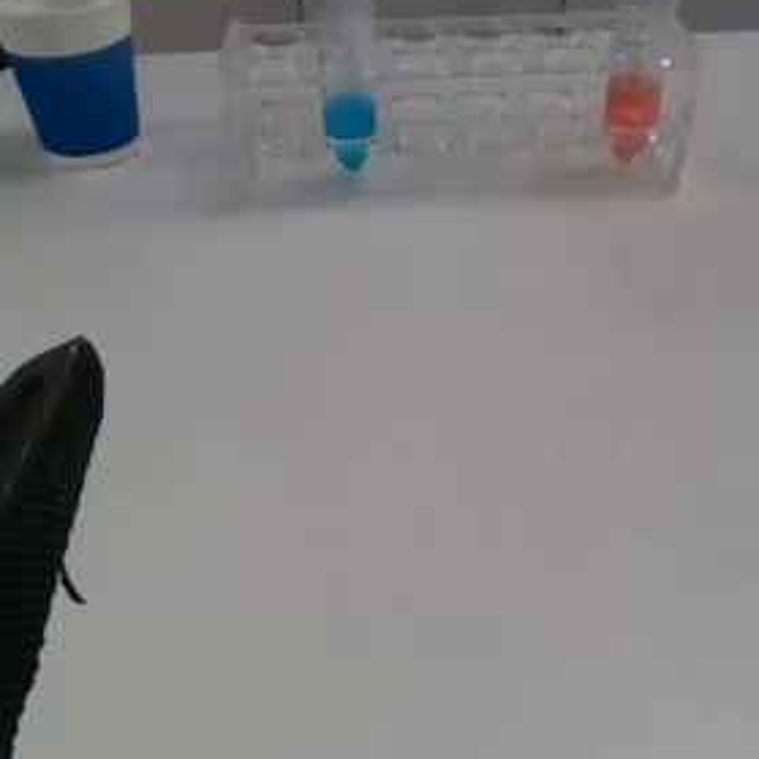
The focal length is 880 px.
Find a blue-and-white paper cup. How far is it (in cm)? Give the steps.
Position in the image: (58, 14)
Endpoints: (17, 73), (131, 65)
Size in the image = sqrt((131 - 17)^2 + (73 - 65)^2) = 114 px
Actual size: about 6.1 cm
Depth = focal length * actual size / size in the image = 880 * 6.1 / 114 = 47.1 cm
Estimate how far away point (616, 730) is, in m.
0.240
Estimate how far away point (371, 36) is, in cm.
43.6
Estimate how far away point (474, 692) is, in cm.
25.1
